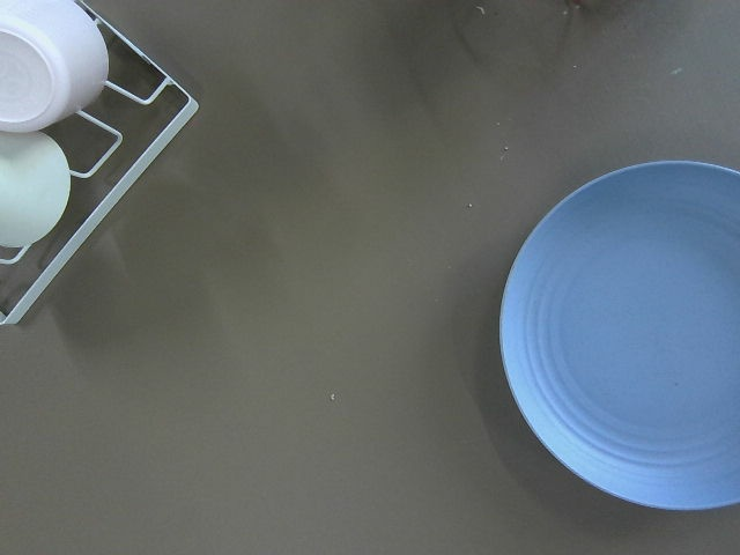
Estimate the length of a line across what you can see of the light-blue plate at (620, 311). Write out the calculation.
Actual size ≈ 21.4 cm
Edges: (620, 170), (620, 496)
Size in pixels = 496 - 170 = 326 px
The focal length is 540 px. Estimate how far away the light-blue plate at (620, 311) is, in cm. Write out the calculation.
Distance = focal length · actual size / size in pixels = 540 · 21.4 / 326 = 35.4 cm
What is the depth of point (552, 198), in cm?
38.8
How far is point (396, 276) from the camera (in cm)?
39.5
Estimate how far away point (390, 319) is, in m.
0.393
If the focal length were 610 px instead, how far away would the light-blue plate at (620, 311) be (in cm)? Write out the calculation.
Distance = focal length · actual size / size in pixels = 610 · 21.4 / 326 = 40.0 cm
